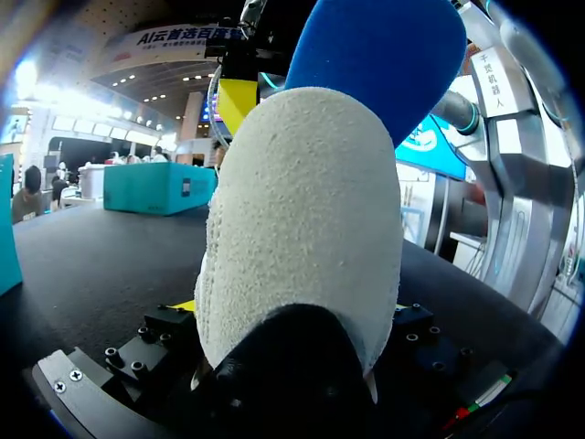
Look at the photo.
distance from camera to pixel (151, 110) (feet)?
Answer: 15.3 feet
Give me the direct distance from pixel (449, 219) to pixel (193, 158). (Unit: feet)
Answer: 20.3 feet
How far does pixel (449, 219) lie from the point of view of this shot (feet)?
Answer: 4.8 feet
